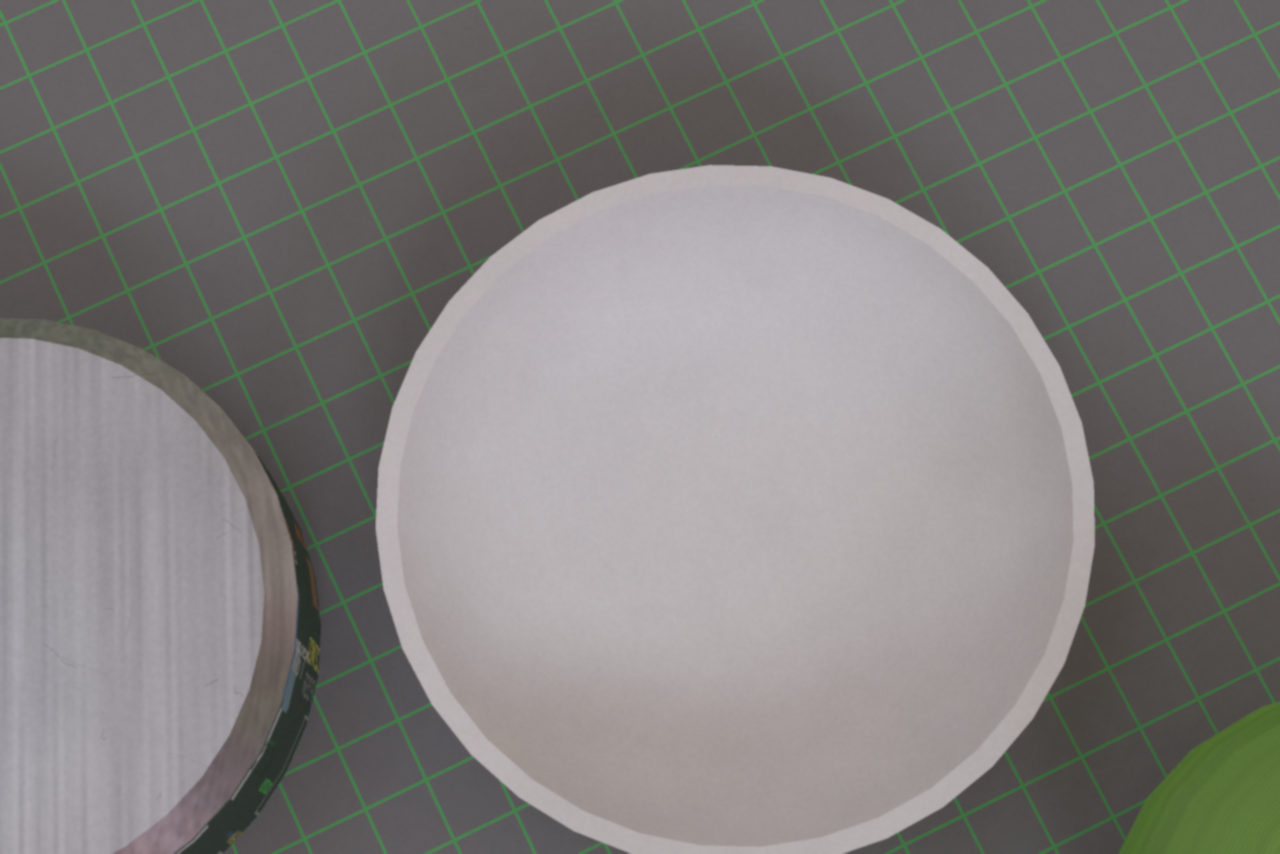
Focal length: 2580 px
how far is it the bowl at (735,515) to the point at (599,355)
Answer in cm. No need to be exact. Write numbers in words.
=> Three centimetres.
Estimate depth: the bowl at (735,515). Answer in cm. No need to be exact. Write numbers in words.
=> Thirty-nine centimetres.
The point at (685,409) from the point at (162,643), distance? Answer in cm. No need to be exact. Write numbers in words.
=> Nine centimetres.
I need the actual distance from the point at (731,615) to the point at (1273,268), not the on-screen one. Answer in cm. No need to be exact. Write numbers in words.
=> Ten centimetres.
